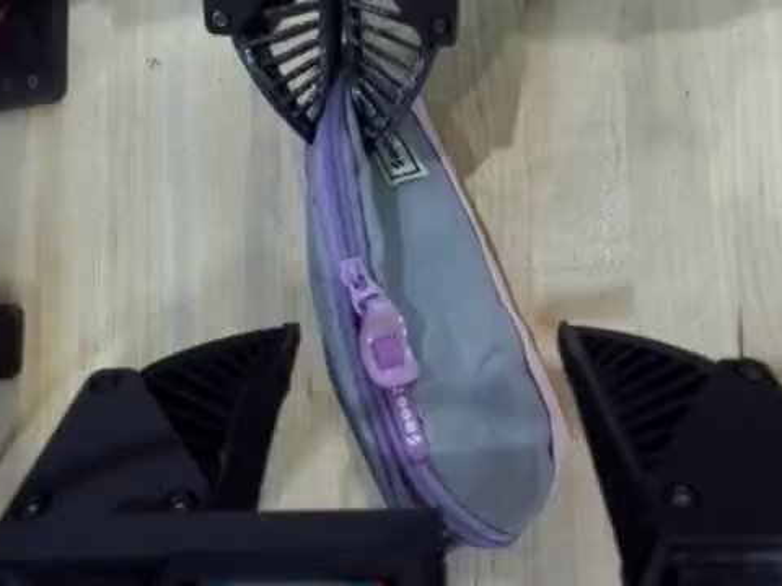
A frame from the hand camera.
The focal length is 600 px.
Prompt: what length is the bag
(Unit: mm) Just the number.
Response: 172

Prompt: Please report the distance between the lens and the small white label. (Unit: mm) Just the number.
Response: 258

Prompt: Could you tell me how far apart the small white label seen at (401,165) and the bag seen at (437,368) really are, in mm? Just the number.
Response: 91

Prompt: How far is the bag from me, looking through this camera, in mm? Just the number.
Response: 226

